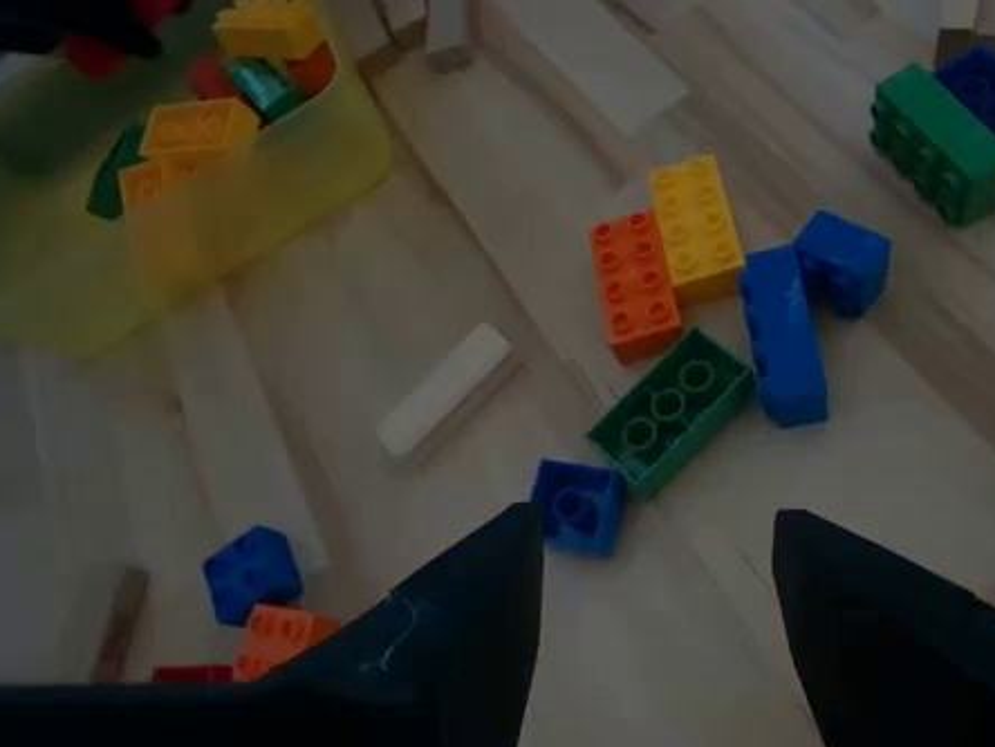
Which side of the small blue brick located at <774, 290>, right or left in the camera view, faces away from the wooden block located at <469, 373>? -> right
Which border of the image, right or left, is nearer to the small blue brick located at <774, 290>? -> right
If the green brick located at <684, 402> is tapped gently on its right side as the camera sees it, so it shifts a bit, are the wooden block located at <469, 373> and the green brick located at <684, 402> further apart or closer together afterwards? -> closer together
